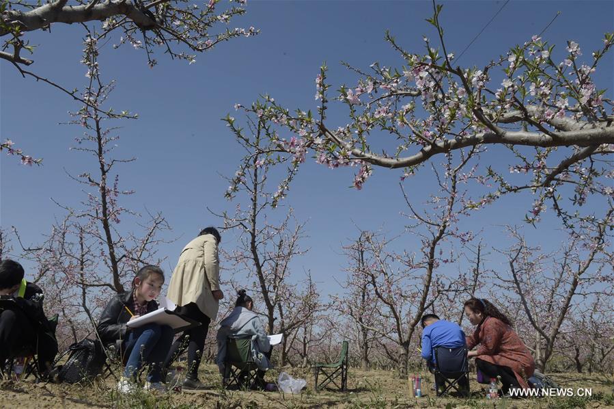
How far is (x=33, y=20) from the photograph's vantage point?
10.2 feet

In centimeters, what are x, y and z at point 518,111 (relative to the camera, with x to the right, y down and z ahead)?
(216, -95, 417)

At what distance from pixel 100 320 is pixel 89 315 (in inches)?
51.6

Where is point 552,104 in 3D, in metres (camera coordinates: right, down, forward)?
(2.26, -0.91, 3.74)

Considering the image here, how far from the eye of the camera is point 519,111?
415cm

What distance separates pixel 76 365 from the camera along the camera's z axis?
3443 mm

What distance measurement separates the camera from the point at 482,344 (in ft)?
15.8

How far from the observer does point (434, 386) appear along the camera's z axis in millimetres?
6203

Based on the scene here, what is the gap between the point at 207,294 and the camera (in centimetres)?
436

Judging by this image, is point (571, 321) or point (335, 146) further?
point (571, 321)

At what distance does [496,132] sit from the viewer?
10.6ft

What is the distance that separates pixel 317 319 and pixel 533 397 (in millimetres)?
9925

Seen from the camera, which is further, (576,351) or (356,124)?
(576,351)

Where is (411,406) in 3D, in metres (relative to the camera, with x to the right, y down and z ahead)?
(0.87, 1.68, 3.39)

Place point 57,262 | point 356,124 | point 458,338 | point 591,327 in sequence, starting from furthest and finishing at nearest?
point 591,327 > point 57,262 > point 458,338 > point 356,124

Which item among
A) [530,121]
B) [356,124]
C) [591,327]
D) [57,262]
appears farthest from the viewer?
[591,327]

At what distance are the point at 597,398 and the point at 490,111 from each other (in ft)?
10.5

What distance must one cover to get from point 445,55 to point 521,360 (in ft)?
11.6

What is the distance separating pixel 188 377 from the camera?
407 cm

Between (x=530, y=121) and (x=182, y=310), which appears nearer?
(x=530, y=121)

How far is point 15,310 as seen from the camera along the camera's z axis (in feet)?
10.9

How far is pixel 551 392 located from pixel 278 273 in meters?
7.18

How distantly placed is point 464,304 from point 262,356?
256 cm
